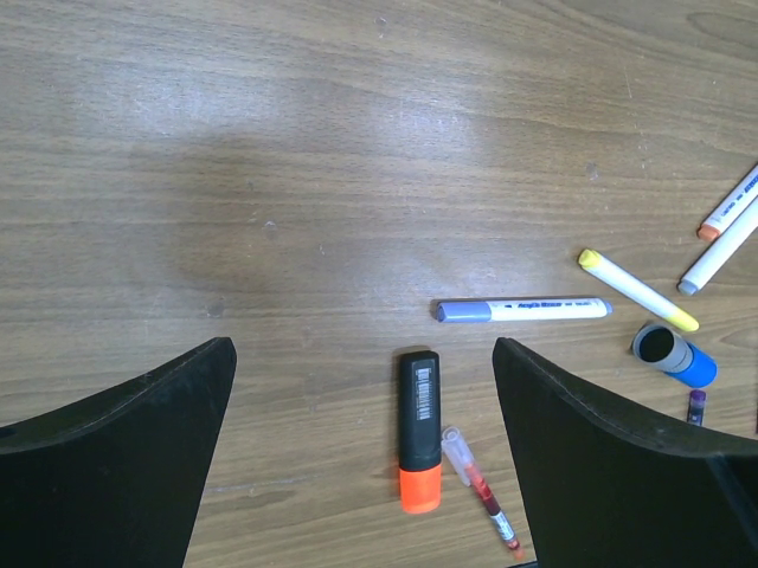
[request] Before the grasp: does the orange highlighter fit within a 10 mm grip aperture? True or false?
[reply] false
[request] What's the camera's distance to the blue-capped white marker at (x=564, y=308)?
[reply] 293 mm
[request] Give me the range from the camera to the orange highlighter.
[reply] 277 mm
